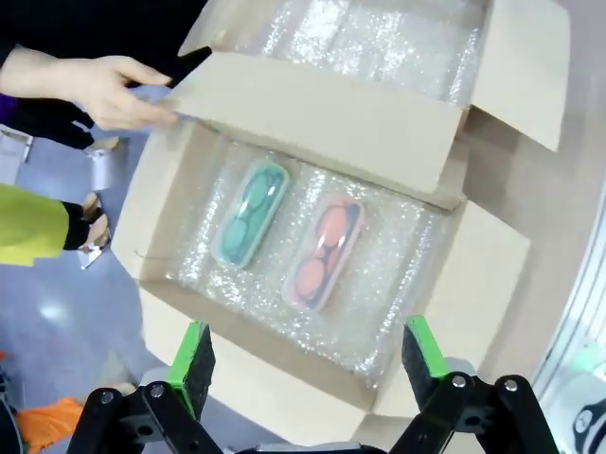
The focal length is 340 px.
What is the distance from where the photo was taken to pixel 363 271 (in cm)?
44.8

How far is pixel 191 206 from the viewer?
506 mm

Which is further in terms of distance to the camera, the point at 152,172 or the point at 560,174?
the point at 152,172

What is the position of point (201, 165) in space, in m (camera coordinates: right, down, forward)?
(-0.152, -0.099, 0.492)

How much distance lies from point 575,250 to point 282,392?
42.7 centimetres

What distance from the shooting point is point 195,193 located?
1.644 feet

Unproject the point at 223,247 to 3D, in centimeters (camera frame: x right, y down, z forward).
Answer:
(-11.5, 2.2, 49.2)

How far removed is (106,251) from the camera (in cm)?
173.0

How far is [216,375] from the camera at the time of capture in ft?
1.395

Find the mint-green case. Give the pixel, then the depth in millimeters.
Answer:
(250, 215), 466 millimeters

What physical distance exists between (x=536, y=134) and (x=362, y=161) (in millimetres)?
211

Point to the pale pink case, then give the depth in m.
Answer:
(325,253), 0.465 m

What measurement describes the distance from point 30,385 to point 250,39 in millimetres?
3080

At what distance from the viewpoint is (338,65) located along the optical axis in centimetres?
46.9

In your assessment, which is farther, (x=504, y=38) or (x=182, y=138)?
(x=182, y=138)

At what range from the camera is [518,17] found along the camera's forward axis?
0.301m

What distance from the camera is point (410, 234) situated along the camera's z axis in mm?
433

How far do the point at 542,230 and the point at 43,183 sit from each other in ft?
9.596

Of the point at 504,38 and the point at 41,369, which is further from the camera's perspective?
the point at 41,369
